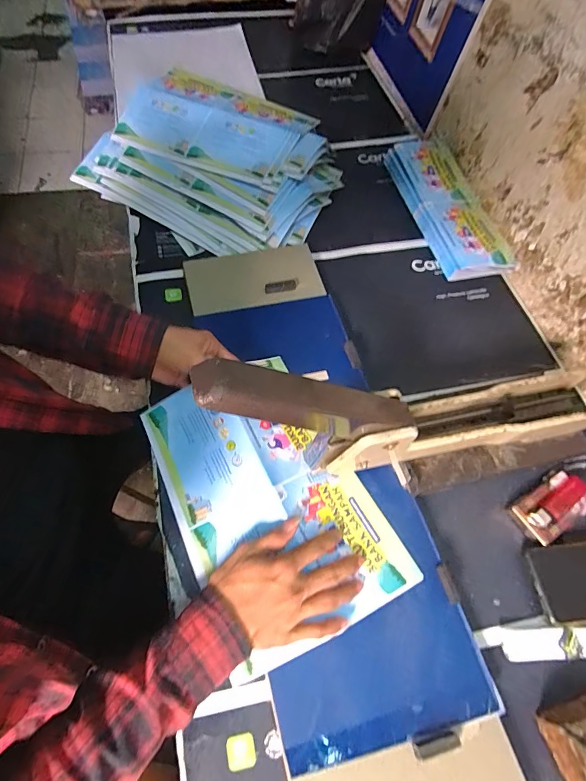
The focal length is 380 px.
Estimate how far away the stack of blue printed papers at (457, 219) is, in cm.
66.6
